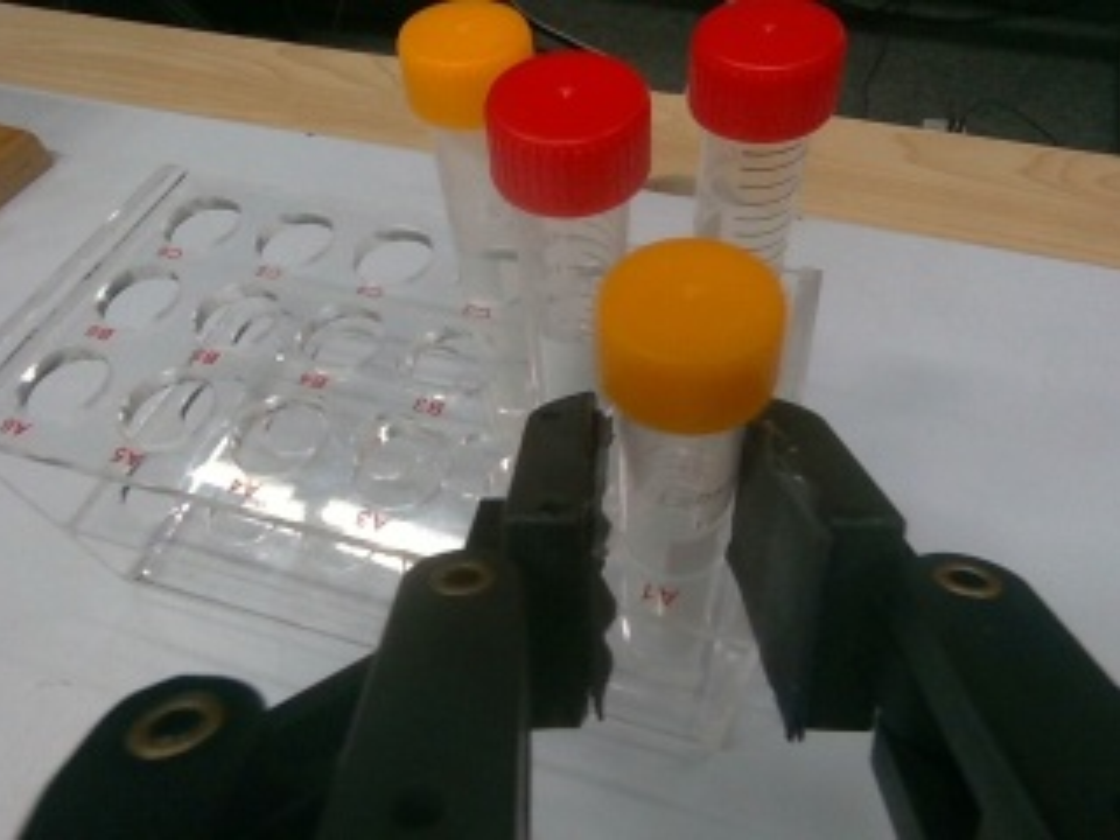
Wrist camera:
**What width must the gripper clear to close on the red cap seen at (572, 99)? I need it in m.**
0.020 m

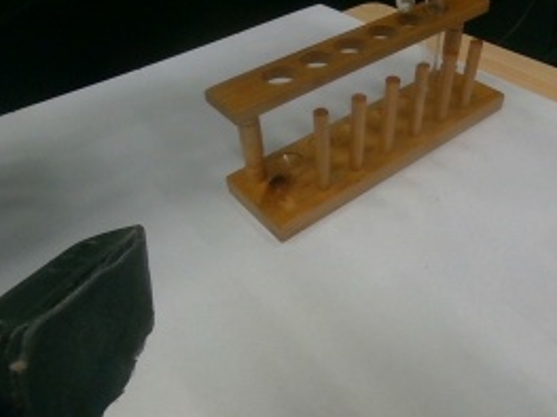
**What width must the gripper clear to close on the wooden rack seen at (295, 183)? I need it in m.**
0.102 m

